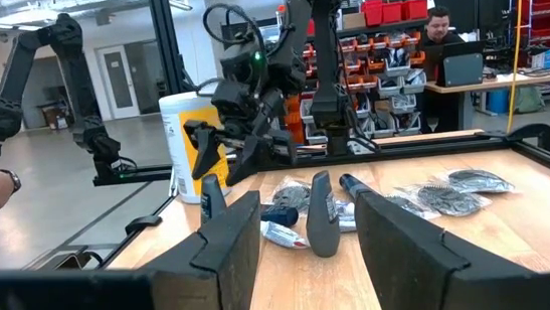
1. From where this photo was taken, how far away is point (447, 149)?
71.6 cm
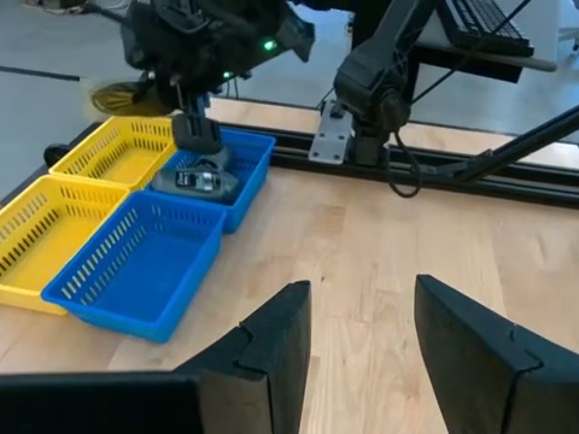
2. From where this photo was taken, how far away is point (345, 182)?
55.4 cm
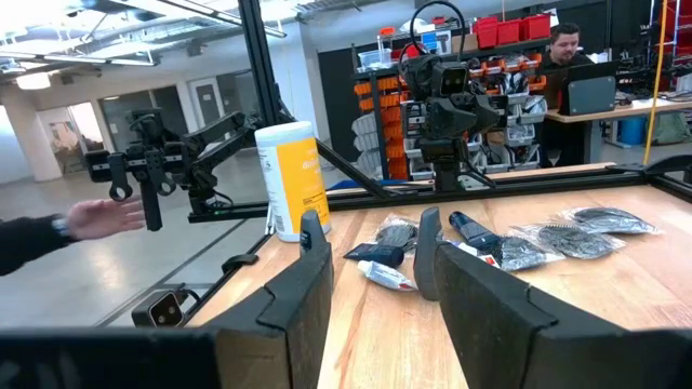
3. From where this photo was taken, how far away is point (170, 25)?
495.9 cm
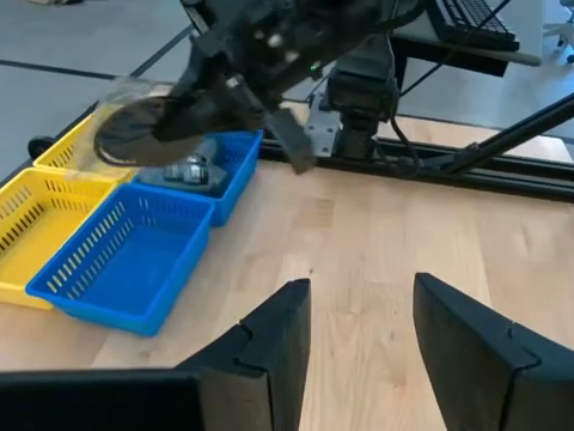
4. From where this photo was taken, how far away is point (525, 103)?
261.6 cm
